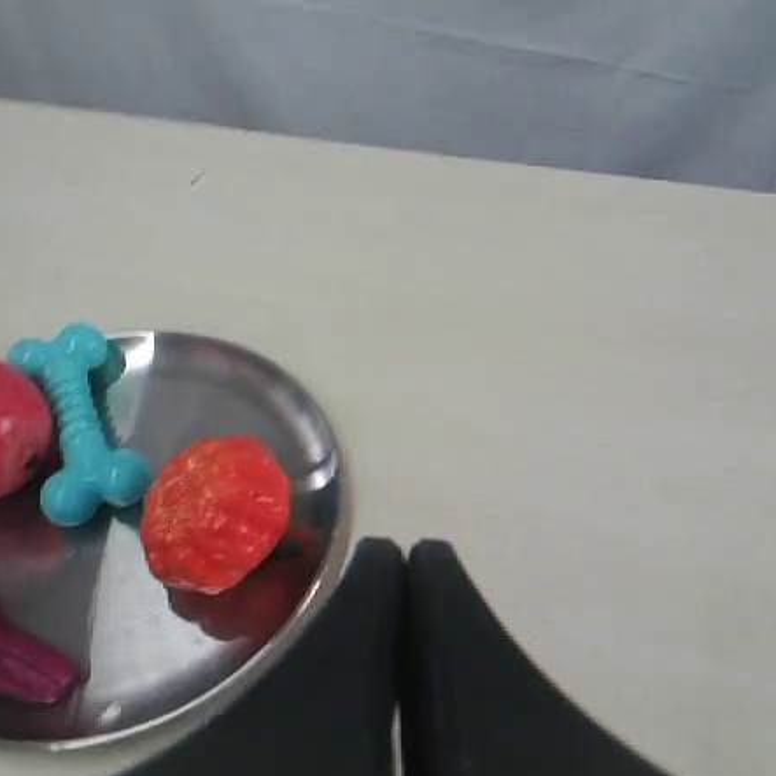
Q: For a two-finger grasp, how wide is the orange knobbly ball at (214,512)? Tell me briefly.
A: Something like 8.1 cm.
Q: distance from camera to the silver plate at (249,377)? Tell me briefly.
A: Somewhere near 53.1 cm.
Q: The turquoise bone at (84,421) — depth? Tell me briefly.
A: 49.8 cm or so.
